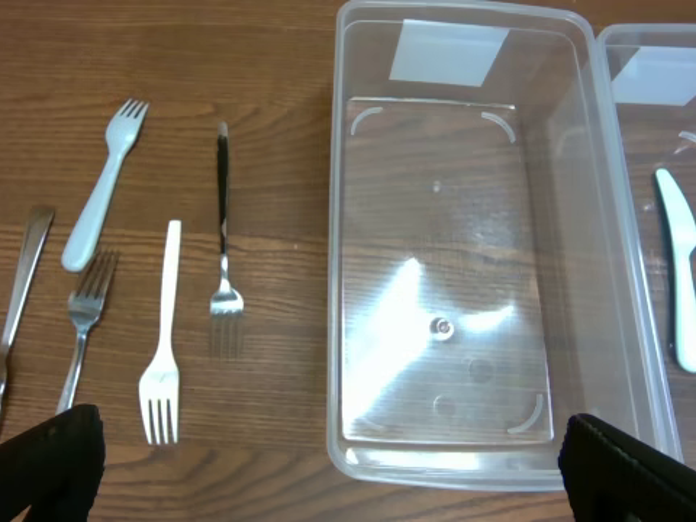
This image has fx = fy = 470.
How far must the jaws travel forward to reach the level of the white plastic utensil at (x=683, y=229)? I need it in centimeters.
29.2cm
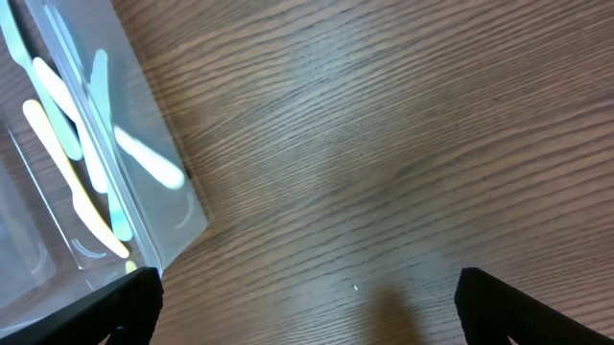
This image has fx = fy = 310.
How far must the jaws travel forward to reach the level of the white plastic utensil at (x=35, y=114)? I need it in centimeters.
21.5cm
